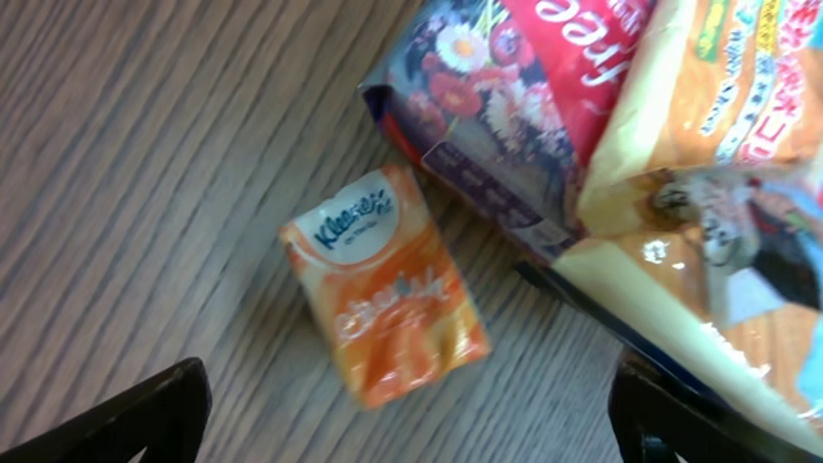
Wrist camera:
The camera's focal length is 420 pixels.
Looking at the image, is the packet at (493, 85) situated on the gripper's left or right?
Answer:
My answer: right.
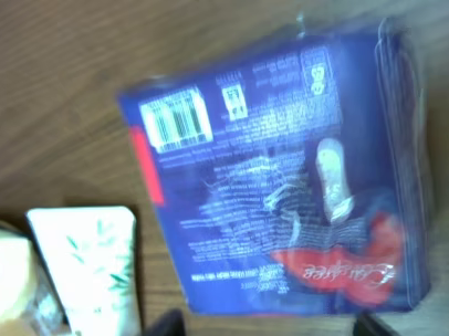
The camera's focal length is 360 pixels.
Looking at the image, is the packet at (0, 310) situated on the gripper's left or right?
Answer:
My answer: left.
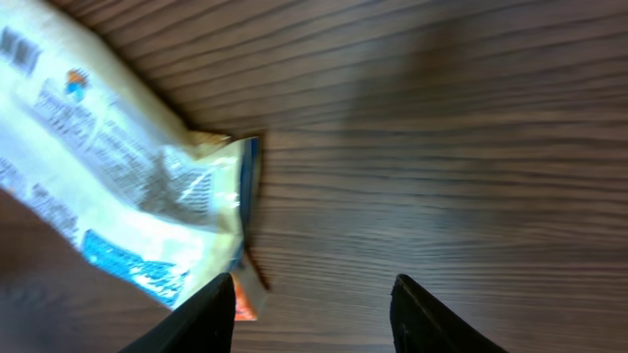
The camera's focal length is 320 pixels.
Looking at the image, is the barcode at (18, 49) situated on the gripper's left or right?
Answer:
My answer: left.
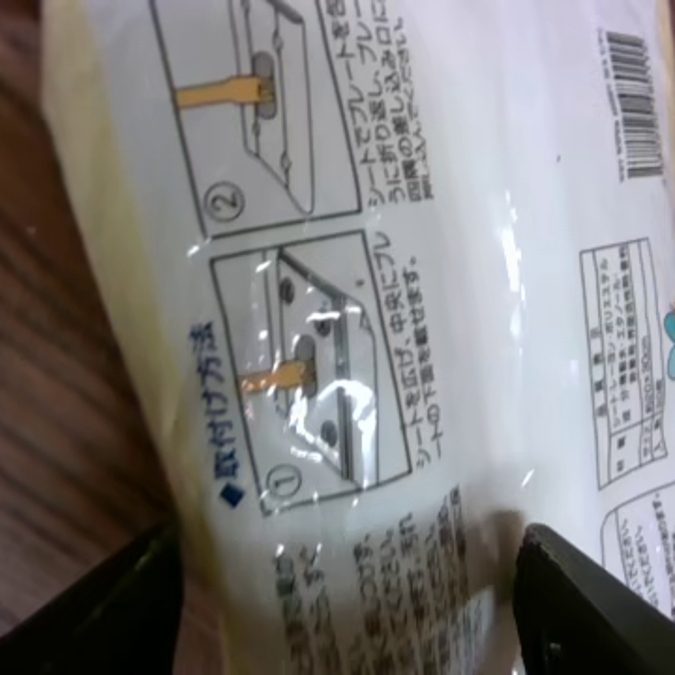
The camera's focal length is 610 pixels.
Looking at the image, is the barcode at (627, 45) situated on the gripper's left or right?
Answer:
My answer: right.
